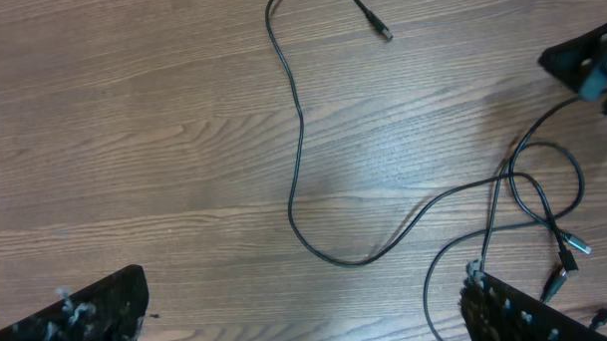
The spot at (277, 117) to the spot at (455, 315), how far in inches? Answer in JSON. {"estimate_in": 13.6}
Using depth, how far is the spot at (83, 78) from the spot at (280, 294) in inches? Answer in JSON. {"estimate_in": 17.2}
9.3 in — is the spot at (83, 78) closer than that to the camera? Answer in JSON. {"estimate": false}
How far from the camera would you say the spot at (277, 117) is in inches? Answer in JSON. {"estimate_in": 17.6}
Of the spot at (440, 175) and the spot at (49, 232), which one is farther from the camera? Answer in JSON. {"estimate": "spot at (49, 232)"}
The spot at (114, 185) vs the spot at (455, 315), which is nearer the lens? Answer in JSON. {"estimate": "spot at (455, 315)"}
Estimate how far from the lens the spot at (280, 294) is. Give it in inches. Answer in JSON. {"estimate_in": 17.0}
